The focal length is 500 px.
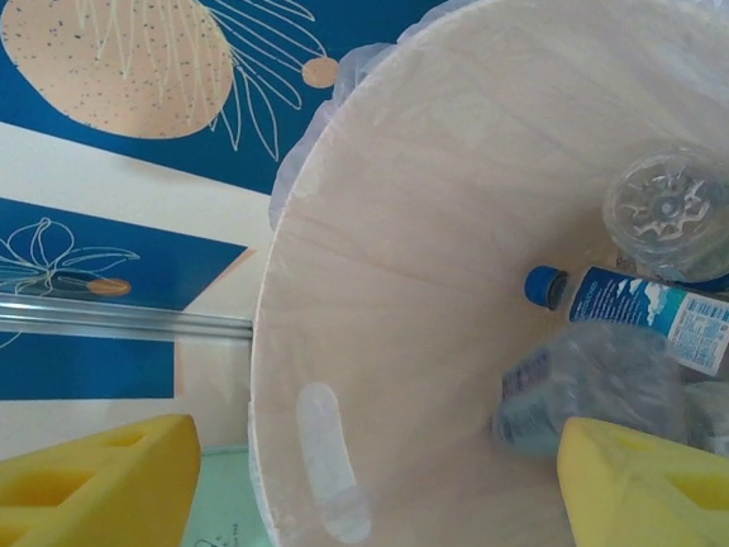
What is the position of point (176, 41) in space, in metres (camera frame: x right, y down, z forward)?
(-0.148, -0.183, 0.388)

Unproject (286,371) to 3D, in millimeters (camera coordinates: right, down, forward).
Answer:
(-44, 56, 285)

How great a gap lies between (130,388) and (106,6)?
0.613 meters

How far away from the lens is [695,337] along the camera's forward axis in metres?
0.270

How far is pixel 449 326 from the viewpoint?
1.182 feet

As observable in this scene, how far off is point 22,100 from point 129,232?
8.95 inches

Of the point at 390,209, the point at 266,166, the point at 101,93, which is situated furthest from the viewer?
the point at 266,166

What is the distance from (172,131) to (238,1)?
0.158 metres

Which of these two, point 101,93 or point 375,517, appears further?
point 101,93

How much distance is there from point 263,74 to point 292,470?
32.8 centimetres

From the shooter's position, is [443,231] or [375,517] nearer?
[375,517]

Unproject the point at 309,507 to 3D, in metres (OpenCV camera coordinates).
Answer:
(-0.027, 0.117, 0.251)

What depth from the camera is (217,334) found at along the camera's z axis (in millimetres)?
926

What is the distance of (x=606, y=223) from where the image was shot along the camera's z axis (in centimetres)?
27.6

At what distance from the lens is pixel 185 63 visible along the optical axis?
1.341 ft

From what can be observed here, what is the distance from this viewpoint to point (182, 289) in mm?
794

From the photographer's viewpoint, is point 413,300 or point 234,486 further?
point 234,486

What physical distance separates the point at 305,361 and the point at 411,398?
8.2cm

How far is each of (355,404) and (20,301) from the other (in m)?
0.652

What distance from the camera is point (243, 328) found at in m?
0.952

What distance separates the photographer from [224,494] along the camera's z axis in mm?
696

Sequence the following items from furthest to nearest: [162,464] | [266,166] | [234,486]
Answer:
[234,486], [266,166], [162,464]

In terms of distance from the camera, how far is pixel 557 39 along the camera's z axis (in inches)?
7.41
